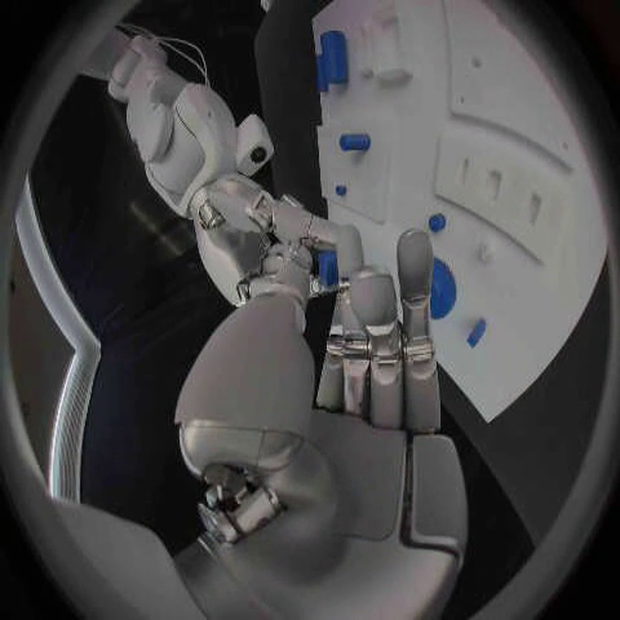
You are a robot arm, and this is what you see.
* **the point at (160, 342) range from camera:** 0.82 metres
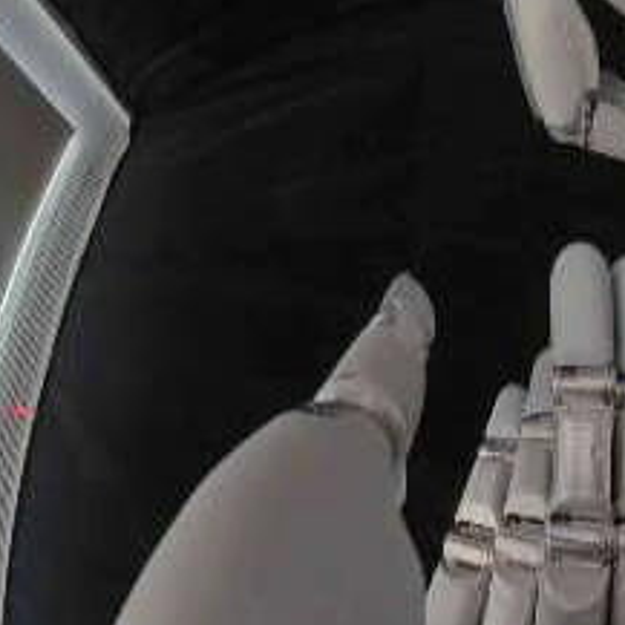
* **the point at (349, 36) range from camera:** 1.28 metres
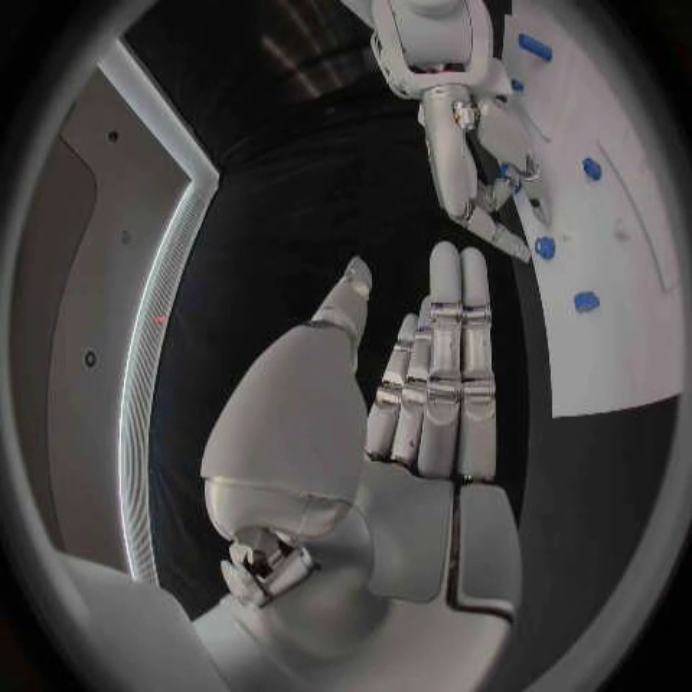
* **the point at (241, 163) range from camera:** 1.12 metres
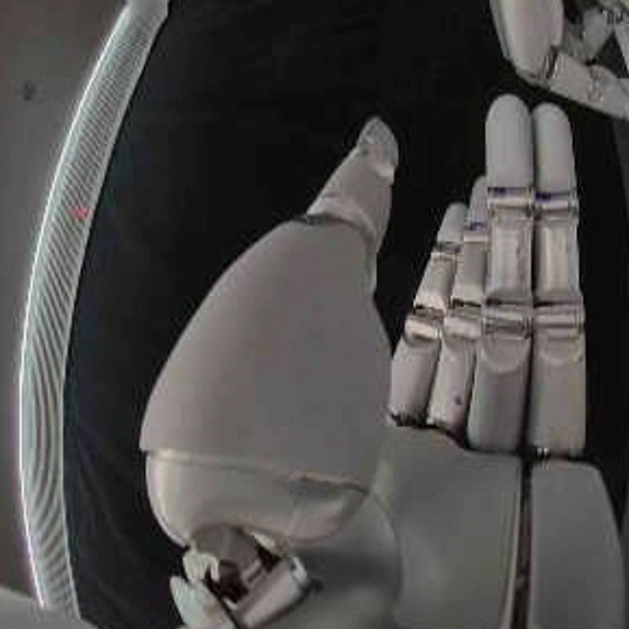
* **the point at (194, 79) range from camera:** 0.91 metres
